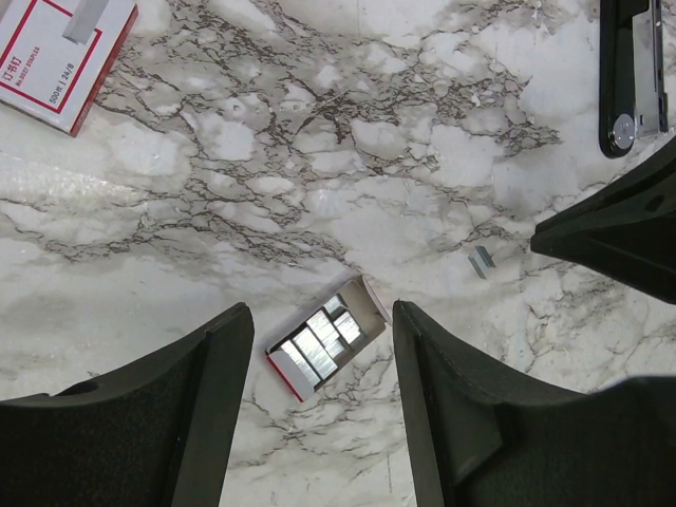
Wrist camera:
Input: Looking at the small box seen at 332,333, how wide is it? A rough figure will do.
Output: About 4 cm.
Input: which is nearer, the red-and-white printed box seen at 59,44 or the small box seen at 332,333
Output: The red-and-white printed box.
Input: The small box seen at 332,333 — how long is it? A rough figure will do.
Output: About 7 cm.
